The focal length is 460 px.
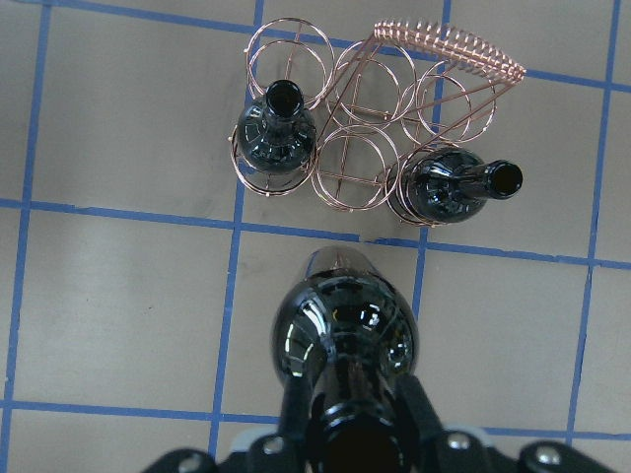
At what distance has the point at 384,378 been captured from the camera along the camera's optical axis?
0.156 metres

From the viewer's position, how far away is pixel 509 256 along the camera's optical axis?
605 millimetres

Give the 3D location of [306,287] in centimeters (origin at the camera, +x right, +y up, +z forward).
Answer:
(-0.7, -2.6, 22.1)

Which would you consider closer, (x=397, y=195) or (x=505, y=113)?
(x=397, y=195)

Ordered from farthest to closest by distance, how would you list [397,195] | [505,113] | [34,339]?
1. [505,113]
2. [34,339]
3. [397,195]

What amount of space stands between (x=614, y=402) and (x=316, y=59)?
0.617 meters

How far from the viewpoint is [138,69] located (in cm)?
54.2

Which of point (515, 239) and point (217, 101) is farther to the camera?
point (515, 239)

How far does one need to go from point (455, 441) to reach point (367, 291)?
0.340 feet

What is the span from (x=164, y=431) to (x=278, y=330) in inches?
16.99

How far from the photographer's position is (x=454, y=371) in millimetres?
602

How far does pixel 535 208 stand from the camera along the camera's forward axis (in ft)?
1.991

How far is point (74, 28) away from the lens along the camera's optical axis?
53.1 centimetres

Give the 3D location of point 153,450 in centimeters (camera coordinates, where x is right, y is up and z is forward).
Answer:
(-20.7, -26.8, 56.1)

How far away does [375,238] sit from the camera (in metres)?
0.583

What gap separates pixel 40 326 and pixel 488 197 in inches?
20.39

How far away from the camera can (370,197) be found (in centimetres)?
58.2

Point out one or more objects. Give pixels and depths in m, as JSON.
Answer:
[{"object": "basket", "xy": [369, 158], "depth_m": 0.578}, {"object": "held bottle", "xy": [345, 335], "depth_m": 0.192}]
